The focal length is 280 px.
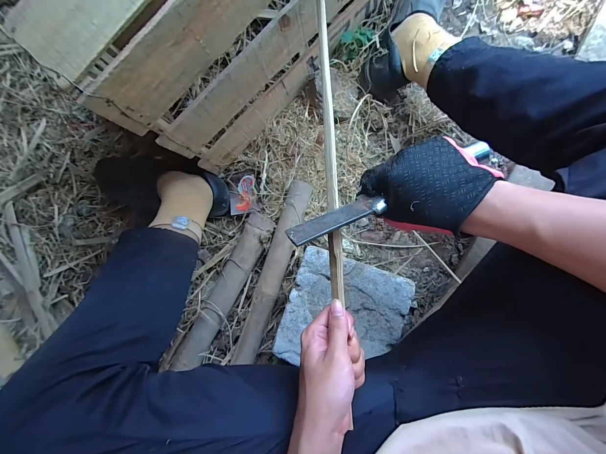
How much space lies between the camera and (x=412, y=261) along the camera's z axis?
0.552 m

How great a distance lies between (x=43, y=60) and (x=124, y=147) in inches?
16.21

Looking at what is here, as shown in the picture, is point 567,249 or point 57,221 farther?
point 57,221

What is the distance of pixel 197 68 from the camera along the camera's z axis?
0.339m

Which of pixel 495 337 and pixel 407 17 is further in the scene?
pixel 407 17

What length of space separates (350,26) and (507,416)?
2.031ft

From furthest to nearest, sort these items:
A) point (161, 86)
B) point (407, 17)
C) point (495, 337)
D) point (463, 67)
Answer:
point (407, 17) > point (463, 67) > point (495, 337) > point (161, 86)

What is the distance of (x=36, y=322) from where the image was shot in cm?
60.5

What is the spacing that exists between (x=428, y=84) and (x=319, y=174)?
0.241 meters

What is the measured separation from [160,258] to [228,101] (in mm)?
260

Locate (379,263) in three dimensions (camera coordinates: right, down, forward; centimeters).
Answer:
(15.5, 7.4, 56.1)

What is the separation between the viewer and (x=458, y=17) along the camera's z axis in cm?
57.0

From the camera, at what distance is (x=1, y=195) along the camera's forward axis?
64.1 centimetres

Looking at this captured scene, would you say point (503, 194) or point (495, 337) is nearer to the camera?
point (503, 194)

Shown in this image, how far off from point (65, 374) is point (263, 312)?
1.045 feet

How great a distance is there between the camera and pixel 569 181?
0.282m

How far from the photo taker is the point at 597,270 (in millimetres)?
220

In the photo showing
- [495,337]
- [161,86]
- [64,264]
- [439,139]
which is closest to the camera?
[439,139]

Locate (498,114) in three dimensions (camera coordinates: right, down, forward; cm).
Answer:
(25.7, -14.9, 36.5)

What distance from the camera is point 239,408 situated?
0.294m

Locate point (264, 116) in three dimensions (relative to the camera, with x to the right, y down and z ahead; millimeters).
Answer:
(-77, -220, 553)

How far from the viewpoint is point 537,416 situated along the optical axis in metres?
0.268

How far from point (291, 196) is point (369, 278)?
213 mm
